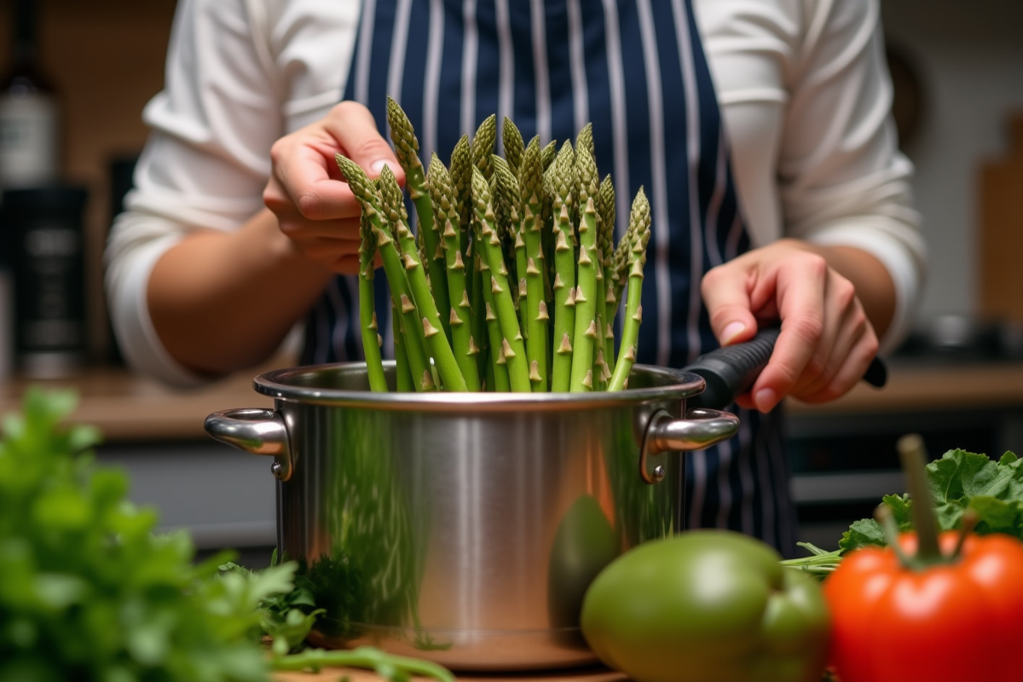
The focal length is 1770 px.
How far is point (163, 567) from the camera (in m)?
0.704
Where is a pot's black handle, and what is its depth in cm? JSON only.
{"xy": [746, 370], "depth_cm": 99.1}
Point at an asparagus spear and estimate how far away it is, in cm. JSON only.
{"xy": [586, 273], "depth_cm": 96.4}
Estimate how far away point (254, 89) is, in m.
1.432
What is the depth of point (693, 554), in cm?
80.1
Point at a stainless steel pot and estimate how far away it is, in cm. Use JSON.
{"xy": [467, 502], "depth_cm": 84.9}
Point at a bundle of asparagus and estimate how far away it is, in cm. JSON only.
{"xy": [499, 267], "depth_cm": 95.8}
